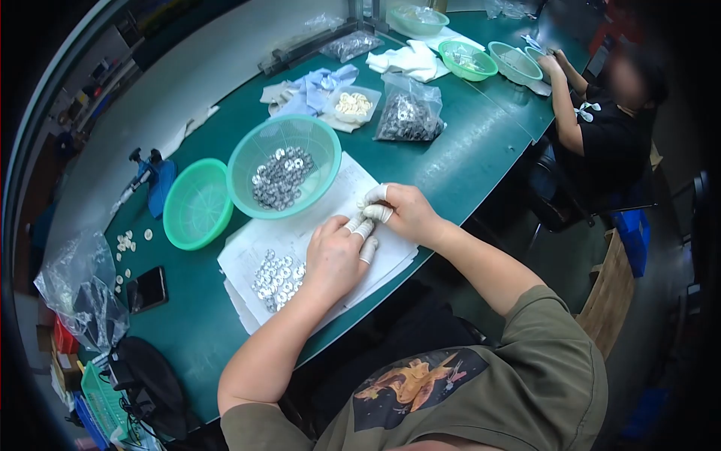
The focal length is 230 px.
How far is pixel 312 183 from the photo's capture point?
1.244 feet

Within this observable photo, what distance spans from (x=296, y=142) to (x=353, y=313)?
0.31 meters

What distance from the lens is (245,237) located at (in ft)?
1.17

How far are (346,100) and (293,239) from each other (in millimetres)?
291

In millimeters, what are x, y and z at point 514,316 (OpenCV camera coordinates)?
(234, 126, 266)

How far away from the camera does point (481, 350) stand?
246 millimetres

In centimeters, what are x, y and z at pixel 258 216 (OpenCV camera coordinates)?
(-14.4, -2.1, 32.3)

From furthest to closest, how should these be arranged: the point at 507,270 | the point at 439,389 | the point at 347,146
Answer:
the point at 347,146 > the point at 507,270 > the point at 439,389

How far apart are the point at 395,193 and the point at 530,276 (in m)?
0.25

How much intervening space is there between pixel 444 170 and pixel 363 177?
0.15 meters

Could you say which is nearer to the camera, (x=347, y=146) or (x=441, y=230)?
(x=441, y=230)

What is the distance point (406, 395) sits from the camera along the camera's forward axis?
0.26 m

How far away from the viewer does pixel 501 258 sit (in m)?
0.29

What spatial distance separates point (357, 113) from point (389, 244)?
0.830 ft

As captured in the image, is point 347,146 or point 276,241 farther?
point 347,146

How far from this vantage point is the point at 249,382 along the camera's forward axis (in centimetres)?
23.2

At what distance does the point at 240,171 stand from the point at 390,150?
269 millimetres

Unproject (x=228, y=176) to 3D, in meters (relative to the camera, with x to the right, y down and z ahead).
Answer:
(-0.205, -0.087, 0.327)

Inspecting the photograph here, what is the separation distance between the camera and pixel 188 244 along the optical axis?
32.2 cm

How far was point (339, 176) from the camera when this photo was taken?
383mm

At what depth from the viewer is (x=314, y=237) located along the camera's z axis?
1.034 ft

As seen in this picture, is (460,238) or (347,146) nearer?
(460,238)

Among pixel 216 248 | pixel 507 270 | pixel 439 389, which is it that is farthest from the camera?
pixel 216 248
